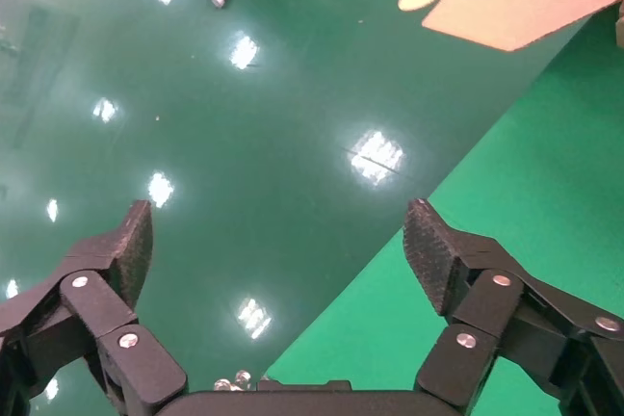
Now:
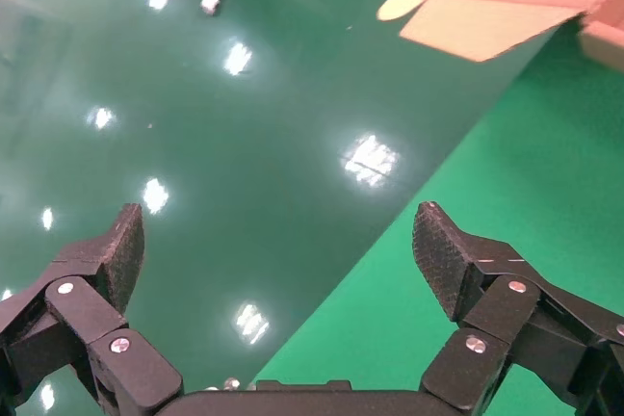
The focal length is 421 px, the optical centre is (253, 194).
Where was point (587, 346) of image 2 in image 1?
on the gripper
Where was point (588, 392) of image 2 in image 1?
on the gripper
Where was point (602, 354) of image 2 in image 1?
on the gripper
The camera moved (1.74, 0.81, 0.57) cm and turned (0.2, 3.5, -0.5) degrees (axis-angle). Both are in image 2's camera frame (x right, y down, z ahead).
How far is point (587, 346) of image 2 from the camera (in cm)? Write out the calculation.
In image 1: it moves with the camera, so can't triangulate
Estimated depth ≈ 9.2 cm
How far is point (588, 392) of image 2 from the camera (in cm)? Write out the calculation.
In image 1: it moves with the camera, so can't triangulate
Estimated depth ≈ 9.2 cm
